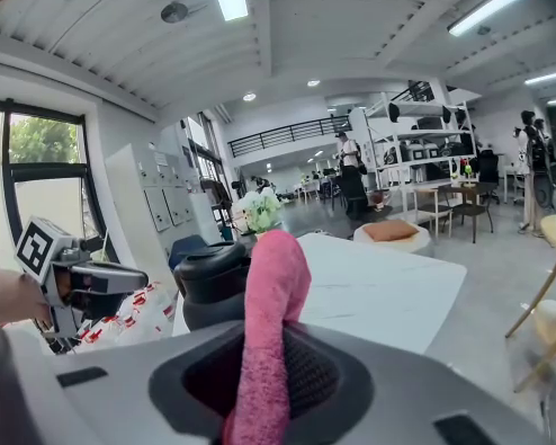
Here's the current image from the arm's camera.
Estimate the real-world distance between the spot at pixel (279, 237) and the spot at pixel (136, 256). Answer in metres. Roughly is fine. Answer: 2.0 m
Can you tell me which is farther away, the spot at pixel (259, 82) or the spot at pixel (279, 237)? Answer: the spot at pixel (259, 82)
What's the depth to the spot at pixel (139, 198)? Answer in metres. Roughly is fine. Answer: 1.3 m
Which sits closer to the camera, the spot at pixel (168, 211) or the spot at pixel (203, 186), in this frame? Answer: the spot at pixel (168, 211)
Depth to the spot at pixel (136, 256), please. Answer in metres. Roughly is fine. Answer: 1.4 m
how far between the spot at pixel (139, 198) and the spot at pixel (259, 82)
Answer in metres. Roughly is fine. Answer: 2.3 m
